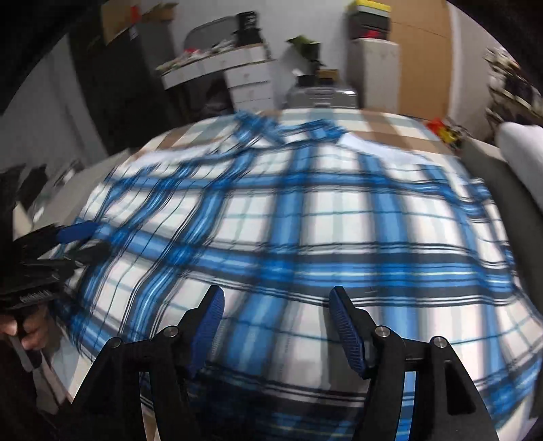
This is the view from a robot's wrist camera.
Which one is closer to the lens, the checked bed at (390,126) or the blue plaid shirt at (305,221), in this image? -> the blue plaid shirt
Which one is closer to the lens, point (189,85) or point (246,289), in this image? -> point (246,289)
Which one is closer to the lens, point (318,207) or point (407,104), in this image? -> point (318,207)
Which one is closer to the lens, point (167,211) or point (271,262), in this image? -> point (271,262)
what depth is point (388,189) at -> approx. 16.8cm
